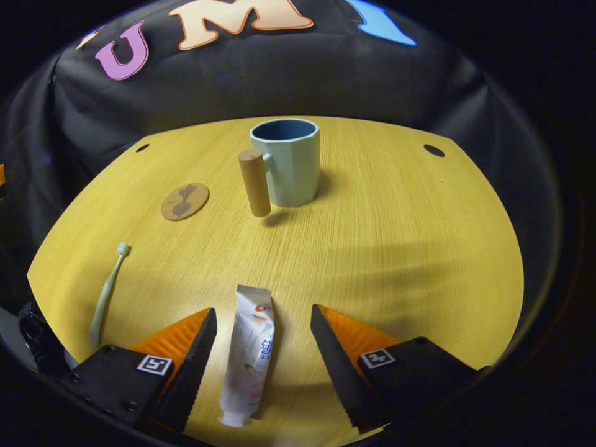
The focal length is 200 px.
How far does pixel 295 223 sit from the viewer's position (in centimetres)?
23.4

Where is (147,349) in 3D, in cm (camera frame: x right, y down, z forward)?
(-7.6, 7.8, 6.2)

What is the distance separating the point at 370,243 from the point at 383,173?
156 millimetres

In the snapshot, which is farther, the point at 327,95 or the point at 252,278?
the point at 327,95

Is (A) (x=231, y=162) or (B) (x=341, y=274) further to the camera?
(A) (x=231, y=162)

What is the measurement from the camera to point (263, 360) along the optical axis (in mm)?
116

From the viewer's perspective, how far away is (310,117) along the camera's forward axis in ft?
1.570

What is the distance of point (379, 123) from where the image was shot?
461 mm

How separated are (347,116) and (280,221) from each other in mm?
469

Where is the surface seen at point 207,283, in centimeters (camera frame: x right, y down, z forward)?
(-9.2, 7.1, 18.4)

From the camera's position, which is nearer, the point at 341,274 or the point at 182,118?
the point at 341,274

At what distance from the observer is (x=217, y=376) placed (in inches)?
4.64

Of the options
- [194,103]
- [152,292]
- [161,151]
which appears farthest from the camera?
[194,103]

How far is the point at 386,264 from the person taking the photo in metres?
0.196

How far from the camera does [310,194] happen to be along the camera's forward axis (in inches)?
9.80

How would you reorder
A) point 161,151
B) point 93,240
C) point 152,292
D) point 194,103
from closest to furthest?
point 152,292
point 93,240
point 161,151
point 194,103

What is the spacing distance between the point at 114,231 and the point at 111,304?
0.151m

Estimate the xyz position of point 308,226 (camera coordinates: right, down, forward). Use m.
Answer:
(0.012, 0.004, 0.231)

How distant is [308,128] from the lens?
0.696 feet

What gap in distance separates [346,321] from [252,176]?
0.153 metres

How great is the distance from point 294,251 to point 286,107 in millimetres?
495

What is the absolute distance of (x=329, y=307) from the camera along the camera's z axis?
0.555 ft

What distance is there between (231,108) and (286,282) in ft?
1.879
